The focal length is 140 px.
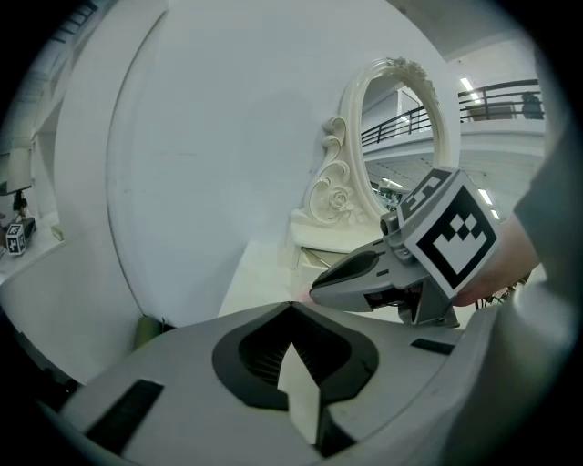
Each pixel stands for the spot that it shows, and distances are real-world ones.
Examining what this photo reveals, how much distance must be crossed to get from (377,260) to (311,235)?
8.65 inches

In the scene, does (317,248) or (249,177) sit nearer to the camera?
(317,248)

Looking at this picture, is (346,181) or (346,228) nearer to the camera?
(346,181)

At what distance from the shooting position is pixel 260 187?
1.275 feet

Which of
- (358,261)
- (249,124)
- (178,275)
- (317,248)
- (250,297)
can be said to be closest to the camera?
(358,261)

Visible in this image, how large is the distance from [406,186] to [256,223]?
16.587 ft

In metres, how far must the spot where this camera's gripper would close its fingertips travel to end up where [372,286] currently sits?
0.060

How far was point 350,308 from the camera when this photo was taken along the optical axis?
123mm

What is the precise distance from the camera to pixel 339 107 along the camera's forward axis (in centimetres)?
32.3

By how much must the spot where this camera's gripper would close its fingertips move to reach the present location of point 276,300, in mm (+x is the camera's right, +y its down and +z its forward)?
(-35, 72, 127)

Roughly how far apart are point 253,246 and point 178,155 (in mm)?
378

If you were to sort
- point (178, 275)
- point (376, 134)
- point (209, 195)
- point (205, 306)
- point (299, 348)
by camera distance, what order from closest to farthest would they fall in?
point (299, 348)
point (209, 195)
point (178, 275)
point (205, 306)
point (376, 134)

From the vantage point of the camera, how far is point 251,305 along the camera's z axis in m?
0.217

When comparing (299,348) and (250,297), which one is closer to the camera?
(299,348)

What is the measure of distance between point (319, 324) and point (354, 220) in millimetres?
406

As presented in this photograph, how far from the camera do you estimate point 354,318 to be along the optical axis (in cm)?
7.3

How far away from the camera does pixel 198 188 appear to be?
1.202 ft

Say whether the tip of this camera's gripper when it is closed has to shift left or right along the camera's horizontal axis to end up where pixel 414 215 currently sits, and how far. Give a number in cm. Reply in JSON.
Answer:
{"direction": "right", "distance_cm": 8.0}

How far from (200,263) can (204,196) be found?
0.248 meters

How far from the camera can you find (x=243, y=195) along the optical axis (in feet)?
1.283

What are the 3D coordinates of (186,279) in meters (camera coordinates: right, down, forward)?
(-0.430, 0.195, 0.469)

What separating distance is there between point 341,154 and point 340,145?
2.5 cm

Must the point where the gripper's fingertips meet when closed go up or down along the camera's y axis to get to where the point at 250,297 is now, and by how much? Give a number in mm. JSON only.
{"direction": "down", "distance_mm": 65}

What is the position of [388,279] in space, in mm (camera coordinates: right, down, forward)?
(76, 37, 92)

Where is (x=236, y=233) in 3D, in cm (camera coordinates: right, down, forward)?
(-17.8, 0.3, 42.7)

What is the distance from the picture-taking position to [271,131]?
337mm

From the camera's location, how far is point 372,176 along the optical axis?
430.0 centimetres
